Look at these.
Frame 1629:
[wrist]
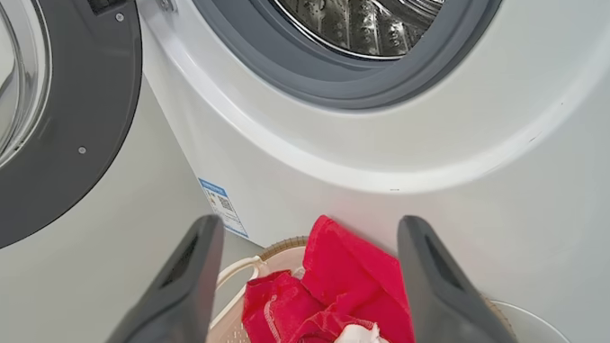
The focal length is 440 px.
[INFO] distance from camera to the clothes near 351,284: 47.9 cm
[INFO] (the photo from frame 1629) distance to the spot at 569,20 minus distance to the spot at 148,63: -32.5 cm
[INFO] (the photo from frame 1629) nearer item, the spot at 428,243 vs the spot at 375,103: The spot at 428,243
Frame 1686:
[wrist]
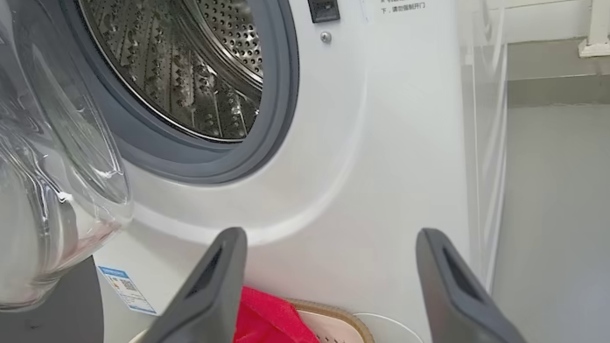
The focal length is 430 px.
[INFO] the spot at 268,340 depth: 52.5 cm
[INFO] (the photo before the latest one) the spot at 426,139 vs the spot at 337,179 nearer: The spot at 426,139
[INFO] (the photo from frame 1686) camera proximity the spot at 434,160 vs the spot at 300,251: The spot at 434,160
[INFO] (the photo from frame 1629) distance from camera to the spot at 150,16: 51.5 cm
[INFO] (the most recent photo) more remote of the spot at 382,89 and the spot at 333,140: The spot at 333,140
